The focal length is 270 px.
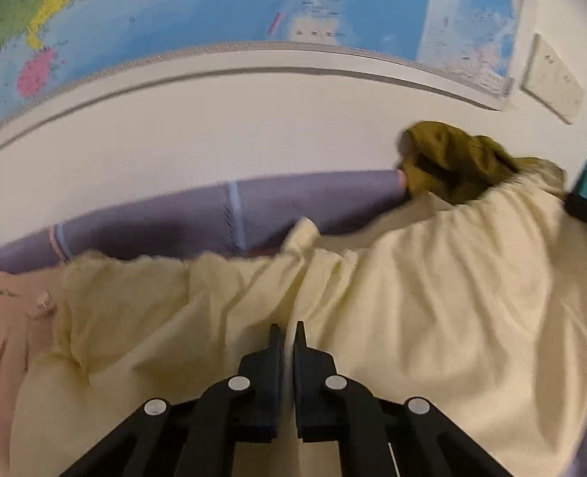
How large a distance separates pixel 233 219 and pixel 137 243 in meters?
0.089

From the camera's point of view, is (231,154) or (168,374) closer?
(168,374)

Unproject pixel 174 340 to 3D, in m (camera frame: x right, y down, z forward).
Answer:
(-0.055, 0.046, 0.109)

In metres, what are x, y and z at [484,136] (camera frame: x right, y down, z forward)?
(0.200, -0.111, 0.214)

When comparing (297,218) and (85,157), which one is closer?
(85,157)

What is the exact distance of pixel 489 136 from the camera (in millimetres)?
247

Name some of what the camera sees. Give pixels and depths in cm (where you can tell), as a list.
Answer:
- lavender bed sheet (292, 207): 23.5 cm
- large pale yellow garment (435, 294)

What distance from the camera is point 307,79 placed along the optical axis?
171mm

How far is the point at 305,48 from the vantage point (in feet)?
0.497

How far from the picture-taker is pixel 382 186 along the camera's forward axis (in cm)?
24.9

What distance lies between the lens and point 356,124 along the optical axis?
0.211 meters

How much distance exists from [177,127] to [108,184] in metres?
0.076

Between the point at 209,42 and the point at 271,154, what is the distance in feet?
0.345

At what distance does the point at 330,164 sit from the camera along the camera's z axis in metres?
0.236

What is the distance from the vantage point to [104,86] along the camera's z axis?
12.4 centimetres

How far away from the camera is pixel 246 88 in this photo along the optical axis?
0.543ft

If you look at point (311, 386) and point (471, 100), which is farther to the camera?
point (471, 100)

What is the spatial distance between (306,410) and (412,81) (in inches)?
9.53
